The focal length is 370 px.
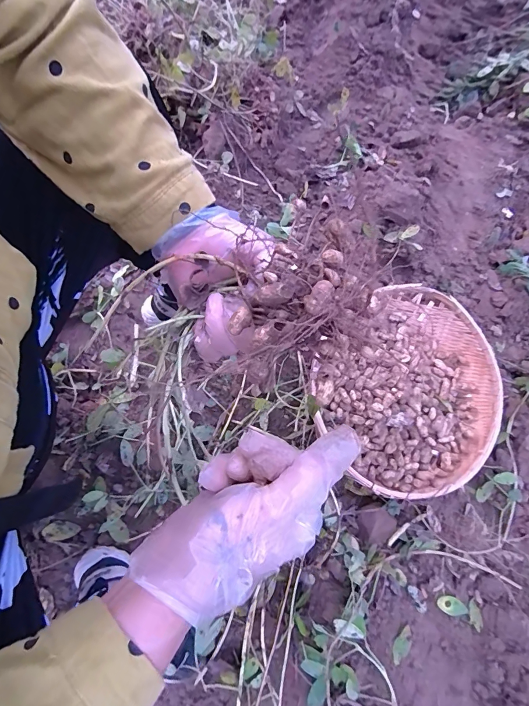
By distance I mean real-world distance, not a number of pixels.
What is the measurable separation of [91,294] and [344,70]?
1003mm

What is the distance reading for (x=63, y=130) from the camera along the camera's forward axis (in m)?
0.266

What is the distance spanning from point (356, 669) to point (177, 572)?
58.4cm

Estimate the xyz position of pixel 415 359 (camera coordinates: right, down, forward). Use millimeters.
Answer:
(290, 14, 735)

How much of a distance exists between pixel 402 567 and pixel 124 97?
0.802 meters

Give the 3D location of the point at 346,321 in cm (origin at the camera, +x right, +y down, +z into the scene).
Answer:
(5.0, -1.9, 23.3)

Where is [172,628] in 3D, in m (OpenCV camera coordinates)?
(-0.047, 0.139, 0.177)

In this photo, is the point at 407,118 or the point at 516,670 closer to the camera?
the point at 516,670

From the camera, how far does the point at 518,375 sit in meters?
0.864

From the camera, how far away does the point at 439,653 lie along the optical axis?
632 millimetres

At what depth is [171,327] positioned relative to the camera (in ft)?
0.993

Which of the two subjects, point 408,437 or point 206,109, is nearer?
point 408,437

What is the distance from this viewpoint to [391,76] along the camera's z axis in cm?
119.4

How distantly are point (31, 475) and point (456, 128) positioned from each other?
1434mm

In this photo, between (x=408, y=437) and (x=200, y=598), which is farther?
(x=408, y=437)

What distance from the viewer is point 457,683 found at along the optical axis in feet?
2.029

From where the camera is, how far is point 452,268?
92.2cm

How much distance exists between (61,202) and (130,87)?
14.4cm

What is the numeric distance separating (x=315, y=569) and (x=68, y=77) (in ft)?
2.455

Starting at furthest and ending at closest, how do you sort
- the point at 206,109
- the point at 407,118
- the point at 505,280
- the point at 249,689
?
the point at 407,118 > the point at 505,280 > the point at 206,109 > the point at 249,689

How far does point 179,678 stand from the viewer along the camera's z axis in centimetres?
54.1

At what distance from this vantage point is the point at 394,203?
0.867 m

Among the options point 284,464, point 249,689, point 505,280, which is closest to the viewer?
point 284,464
